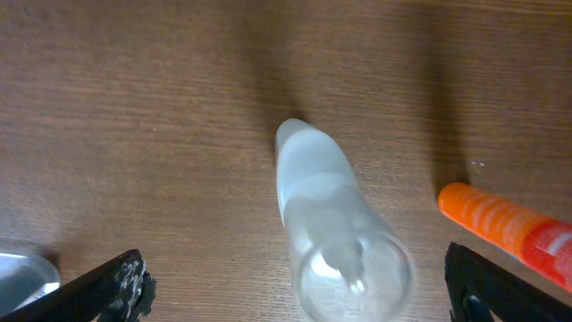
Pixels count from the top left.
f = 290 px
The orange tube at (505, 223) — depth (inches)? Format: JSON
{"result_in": 6.1}
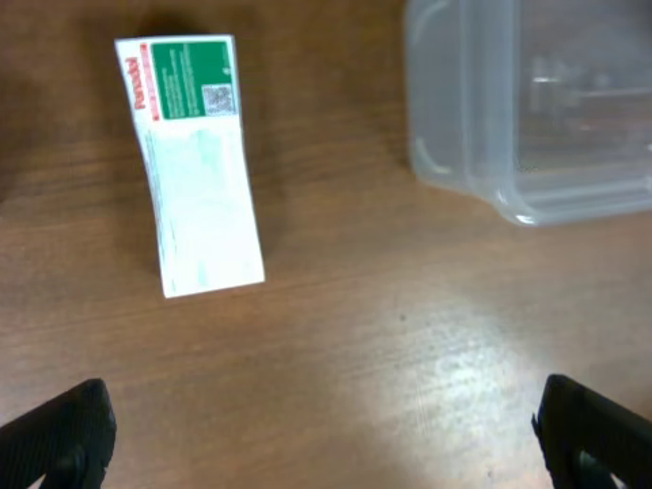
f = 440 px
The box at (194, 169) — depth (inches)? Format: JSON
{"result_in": 8.2}
